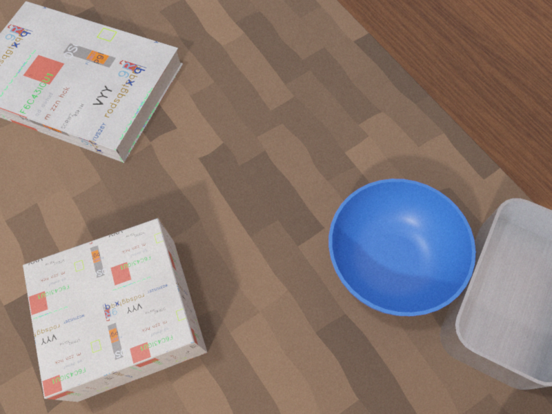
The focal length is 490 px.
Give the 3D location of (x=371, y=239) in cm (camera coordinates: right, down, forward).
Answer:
(9.4, 3.2, 48.8)

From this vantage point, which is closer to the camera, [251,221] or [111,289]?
[111,289]

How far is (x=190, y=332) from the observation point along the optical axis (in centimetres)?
39.9

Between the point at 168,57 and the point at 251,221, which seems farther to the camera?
the point at 168,57

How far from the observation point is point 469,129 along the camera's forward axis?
4.192 ft

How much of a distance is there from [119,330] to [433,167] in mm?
348

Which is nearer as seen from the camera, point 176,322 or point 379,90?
point 176,322

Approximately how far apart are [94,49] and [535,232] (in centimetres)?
51.6

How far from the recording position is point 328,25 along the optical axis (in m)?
0.606

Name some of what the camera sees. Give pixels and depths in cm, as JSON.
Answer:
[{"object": "bowl", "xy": [401, 247], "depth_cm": 48.4}, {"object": "box", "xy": [110, 312], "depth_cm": 40.8}]

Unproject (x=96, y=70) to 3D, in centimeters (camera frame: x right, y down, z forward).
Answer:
(-20.2, -15.5, 55.8)

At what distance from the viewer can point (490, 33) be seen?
140.1 cm

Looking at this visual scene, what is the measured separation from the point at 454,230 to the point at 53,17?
1.698ft

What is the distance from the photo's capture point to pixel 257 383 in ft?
1.451

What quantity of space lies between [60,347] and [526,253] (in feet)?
1.409

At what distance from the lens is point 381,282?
0.470 metres

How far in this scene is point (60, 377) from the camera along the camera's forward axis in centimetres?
38.9

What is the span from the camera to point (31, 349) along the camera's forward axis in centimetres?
46.3
